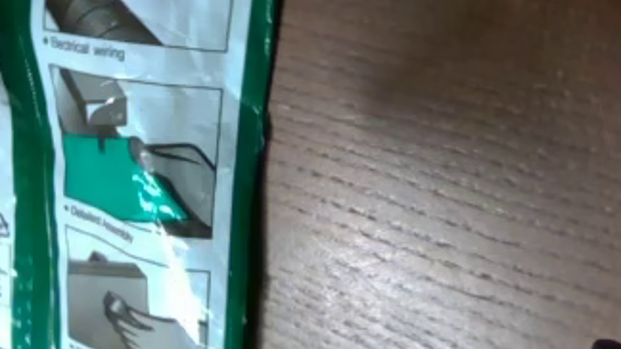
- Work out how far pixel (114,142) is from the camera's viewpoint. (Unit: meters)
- Somewhere near 0.169 meters.
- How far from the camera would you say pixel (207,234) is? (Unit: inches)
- Close to 6.6 inches.
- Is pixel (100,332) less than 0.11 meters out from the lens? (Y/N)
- N
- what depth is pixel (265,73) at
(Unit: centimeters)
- The depth is 15.6 centimeters.
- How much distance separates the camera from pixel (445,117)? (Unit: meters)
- The camera is 0.143 meters from pixel (445,117).
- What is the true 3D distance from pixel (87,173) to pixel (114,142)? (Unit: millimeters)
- Estimated: 15 millimeters.
